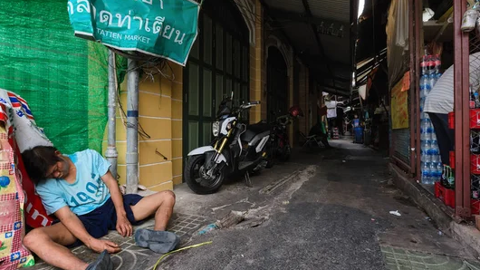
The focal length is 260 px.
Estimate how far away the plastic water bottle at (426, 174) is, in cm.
332.4
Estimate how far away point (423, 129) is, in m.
3.374
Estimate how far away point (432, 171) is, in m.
3.293
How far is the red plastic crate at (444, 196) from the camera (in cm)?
247.7
